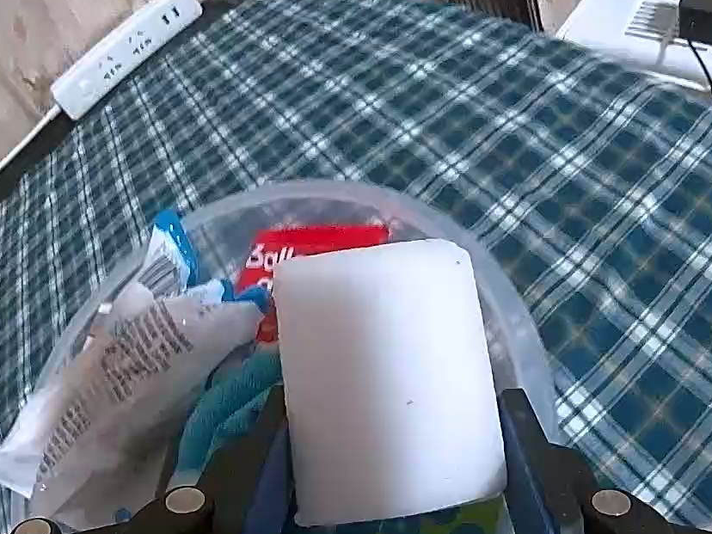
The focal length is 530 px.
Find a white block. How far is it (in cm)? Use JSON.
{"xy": [395, 430], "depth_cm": 10.4}
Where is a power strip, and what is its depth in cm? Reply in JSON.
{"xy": [156, 22], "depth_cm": 48.9}
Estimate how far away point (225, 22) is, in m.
0.465
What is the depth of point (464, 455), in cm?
10.2
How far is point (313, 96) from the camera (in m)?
0.319
